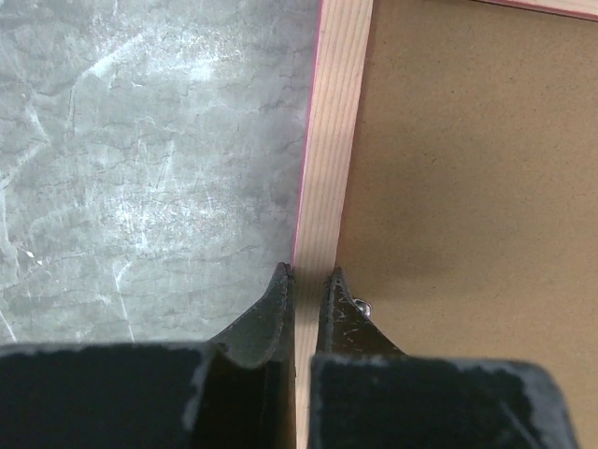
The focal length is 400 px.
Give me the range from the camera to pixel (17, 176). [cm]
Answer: About 14.7 cm
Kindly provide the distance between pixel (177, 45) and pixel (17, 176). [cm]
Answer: About 7.3 cm
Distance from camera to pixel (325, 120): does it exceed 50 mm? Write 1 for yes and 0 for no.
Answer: 1
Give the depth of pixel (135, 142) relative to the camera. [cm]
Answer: About 14.2 cm
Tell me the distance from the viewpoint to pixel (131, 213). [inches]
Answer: About 6.0 in
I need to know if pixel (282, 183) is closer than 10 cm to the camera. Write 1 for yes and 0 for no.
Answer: 0
